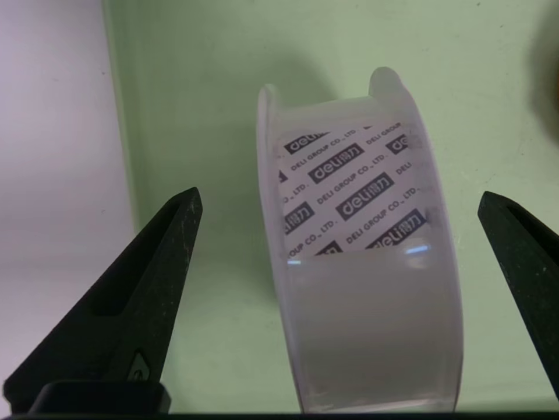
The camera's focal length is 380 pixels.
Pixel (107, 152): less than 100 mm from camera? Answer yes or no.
no
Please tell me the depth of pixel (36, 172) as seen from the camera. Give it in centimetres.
Looks like 18.1 cm.
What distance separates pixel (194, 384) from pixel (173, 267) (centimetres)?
My estimate is 11.6 cm.
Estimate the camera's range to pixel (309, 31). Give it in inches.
The camera is 6.4 in from pixel (309, 31).
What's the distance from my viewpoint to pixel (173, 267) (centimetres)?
Close to 10.1 cm.
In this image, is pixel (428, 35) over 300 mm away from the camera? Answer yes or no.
no
